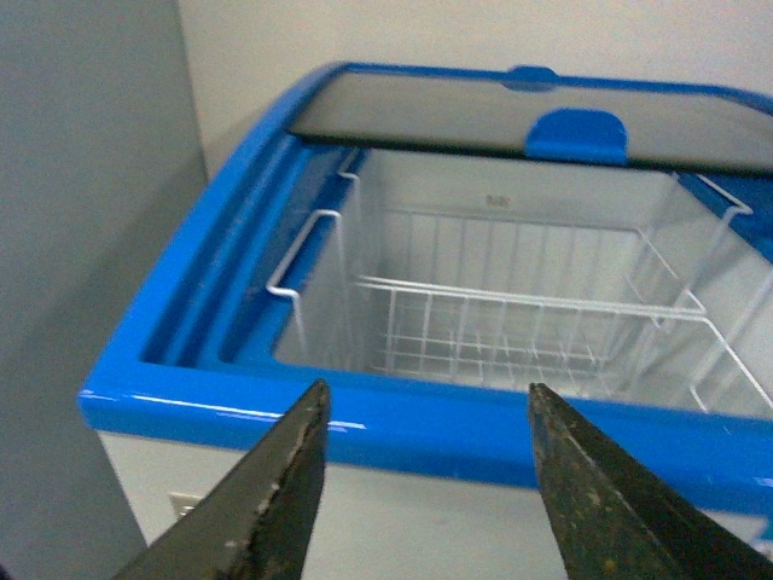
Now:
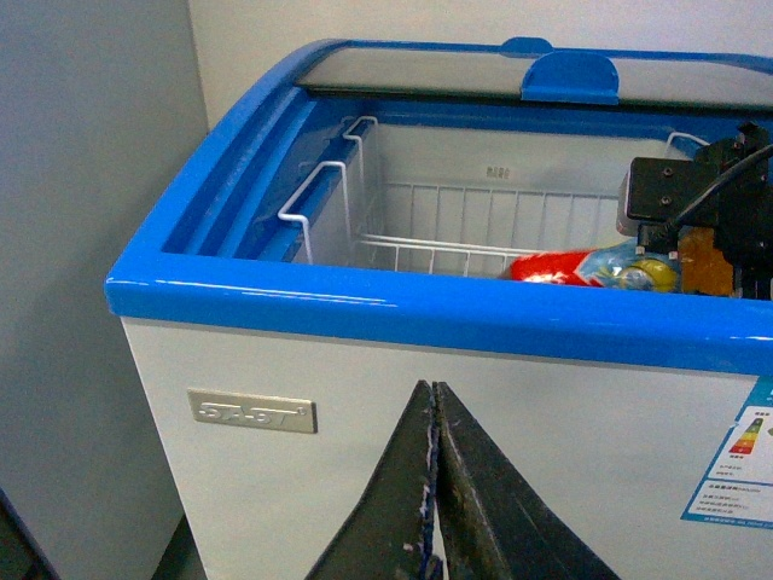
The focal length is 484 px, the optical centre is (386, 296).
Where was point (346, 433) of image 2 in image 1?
[334, 540]
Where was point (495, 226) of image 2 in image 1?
[494, 257]
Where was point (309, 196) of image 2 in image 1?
[301, 259]
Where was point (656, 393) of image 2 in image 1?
hidden
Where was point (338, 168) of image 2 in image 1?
[332, 217]
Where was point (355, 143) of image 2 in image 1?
[351, 182]
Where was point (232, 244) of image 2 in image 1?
[218, 334]
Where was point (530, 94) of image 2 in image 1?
[534, 151]
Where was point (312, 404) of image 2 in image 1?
hidden
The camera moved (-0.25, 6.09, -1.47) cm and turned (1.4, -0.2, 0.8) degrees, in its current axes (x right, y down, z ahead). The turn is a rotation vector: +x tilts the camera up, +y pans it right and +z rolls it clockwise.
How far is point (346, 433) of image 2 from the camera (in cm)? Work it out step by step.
In image 1: (334, 540)
Lens distortion: small
With the camera's turn undone = (334, 540) rotated by (-1.4, 0.2, -0.8) degrees = (339, 556)
Shift in y = 556 - 433 = 123 px
Pixels from centre = 556 - 296 = 260 px
Depth = (focal length * move down - pixels from centre * move ahead) / shift = (484 * 6.09 - 260 * (-1.47)) / 123 = (2947.56 - (-382.2)) / 123 = 3329.76 / 123 = 27.1 cm
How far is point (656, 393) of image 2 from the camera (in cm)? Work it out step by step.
In image 1: hidden, so can't triangulate
Depth ≈ 22.9 cm
